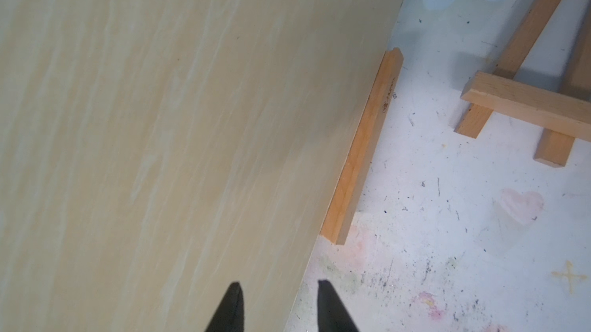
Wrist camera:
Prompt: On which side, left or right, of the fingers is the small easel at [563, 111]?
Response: Hmm, right.

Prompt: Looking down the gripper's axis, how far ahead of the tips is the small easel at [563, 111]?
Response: It's 16.2 cm.

